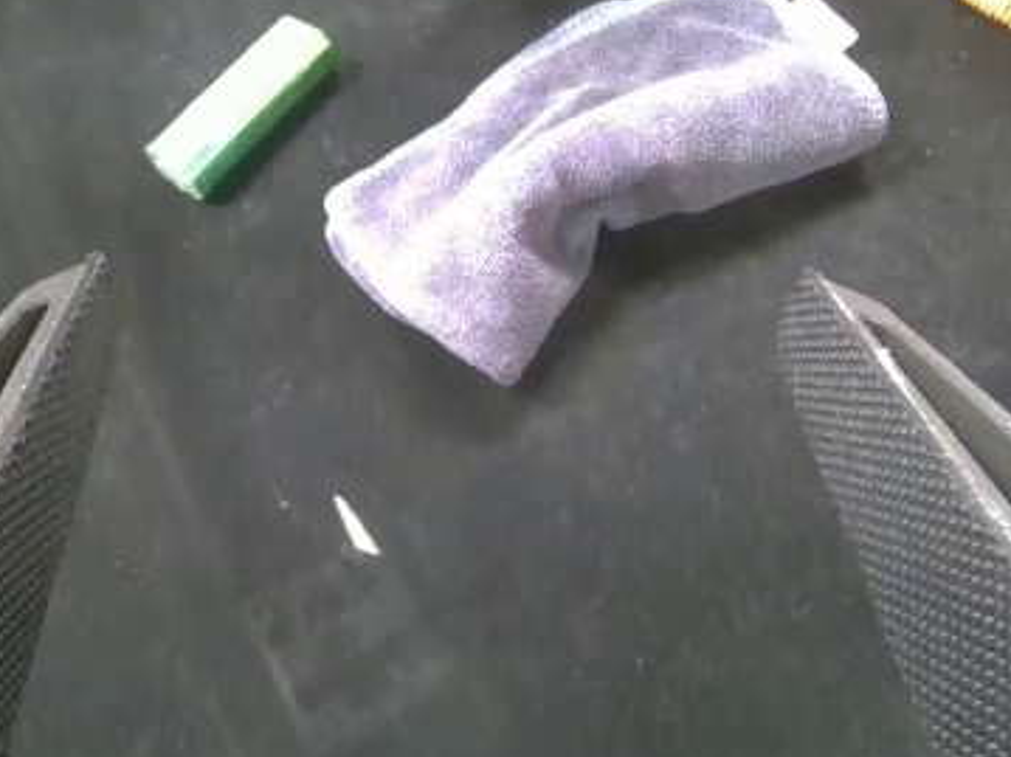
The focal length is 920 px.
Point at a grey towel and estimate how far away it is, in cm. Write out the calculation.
Position in the image: (682, 102)
Endpoints: (383, 303), (805, 27)
Span in the image = sqrt((805 - 383)**2 + (303 - 27)**2) = 504 px
Physical span ~ 16.3 cm
Depth = focal length * physical span / span in the image = 920 * 16.3 / 504 = 29.8 cm
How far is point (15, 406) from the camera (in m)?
0.10
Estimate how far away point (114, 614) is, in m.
0.29
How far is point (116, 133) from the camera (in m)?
0.39
